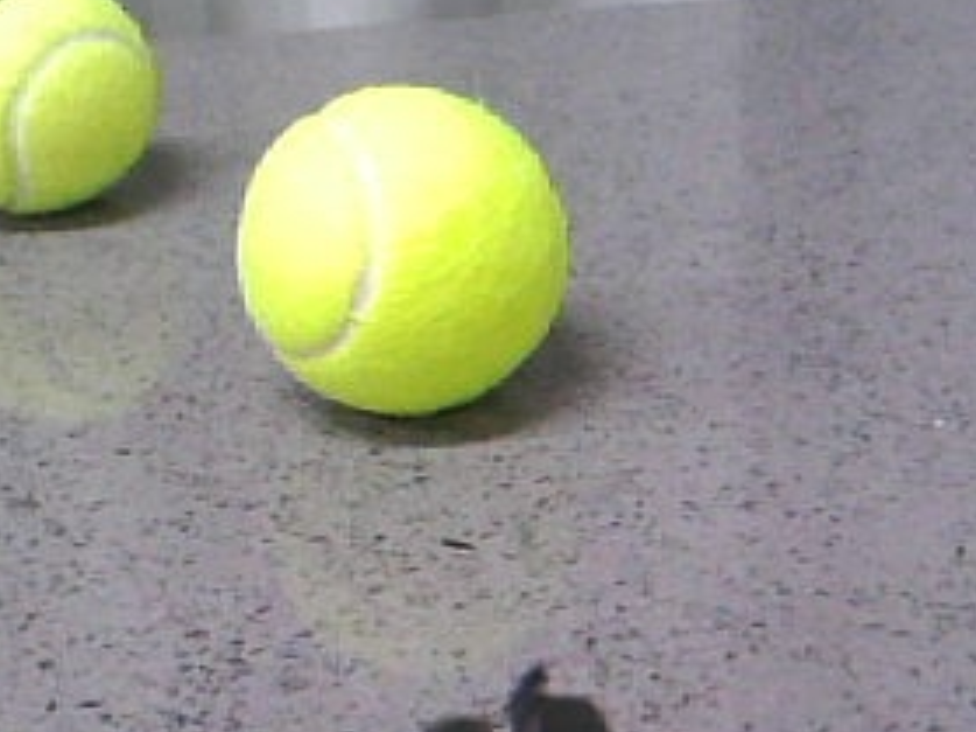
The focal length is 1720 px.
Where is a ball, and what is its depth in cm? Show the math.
Position in the image: (404, 232)
Edges: (267, 340), (540, 158)
Span in pixels = √((540 − 267)² + (340 − 158)²) = 328 px
Actual span ≈ 6.5 cm
Depth = focal length × actual span ÷ span in pixels = 1720 × 6.5 ÷ 328 = 34.1 cm
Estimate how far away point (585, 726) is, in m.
0.110
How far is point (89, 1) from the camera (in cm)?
45.2
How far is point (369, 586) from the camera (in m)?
0.299
